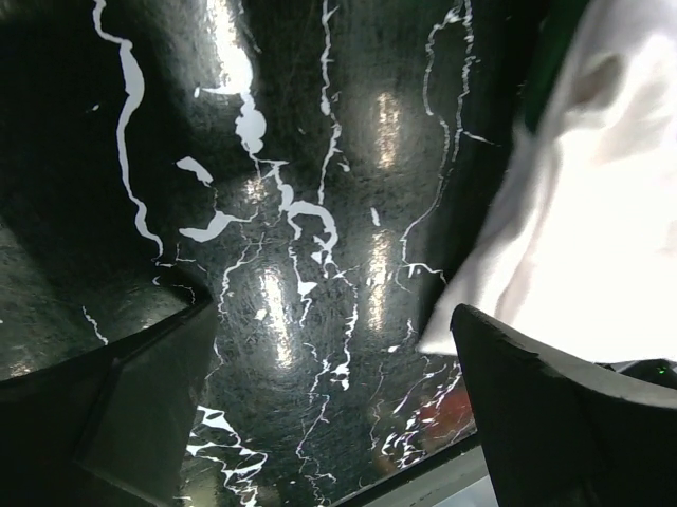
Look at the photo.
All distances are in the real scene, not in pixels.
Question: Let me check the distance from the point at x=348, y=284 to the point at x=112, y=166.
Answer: 100 mm.

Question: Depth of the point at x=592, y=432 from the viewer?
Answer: 68 mm.

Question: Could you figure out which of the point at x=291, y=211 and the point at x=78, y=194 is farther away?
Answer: The point at x=291, y=211.

